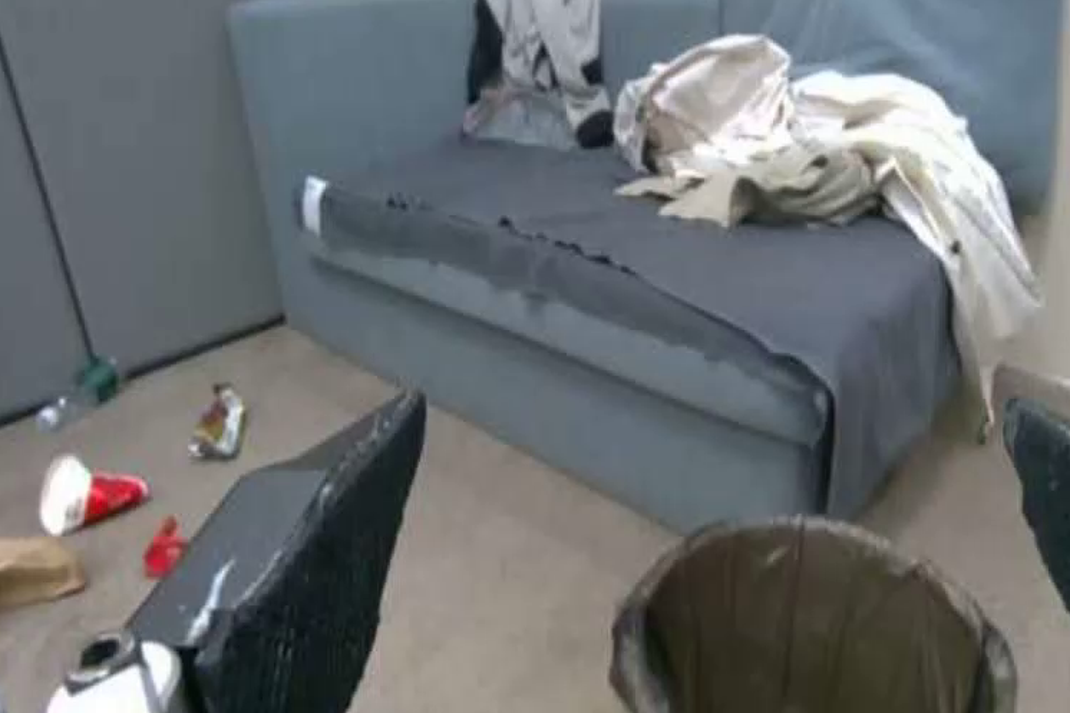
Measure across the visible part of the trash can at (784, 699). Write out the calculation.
True span ≈ 23.8 cm
Edges: (621, 699), (1014, 699)
Span in the image = 1014 - 621 = 393 px
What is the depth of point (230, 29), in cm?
151.6
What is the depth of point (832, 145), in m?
1.100
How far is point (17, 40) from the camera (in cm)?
128.9
